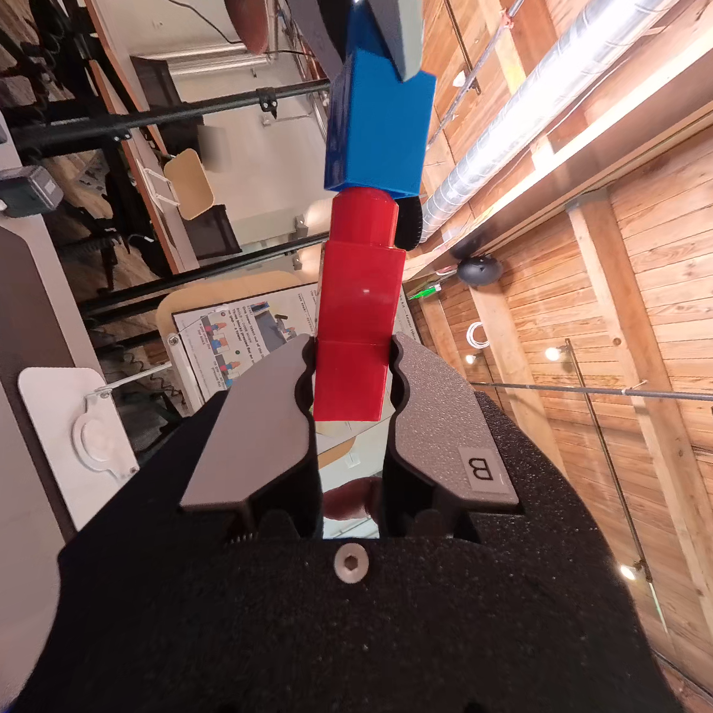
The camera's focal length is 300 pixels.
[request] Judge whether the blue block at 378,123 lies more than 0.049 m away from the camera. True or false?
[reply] True
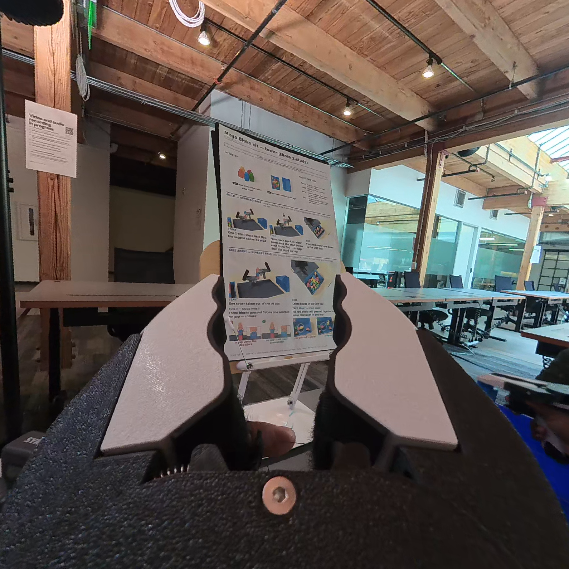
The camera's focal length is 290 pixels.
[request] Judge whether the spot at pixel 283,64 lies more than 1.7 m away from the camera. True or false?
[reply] True
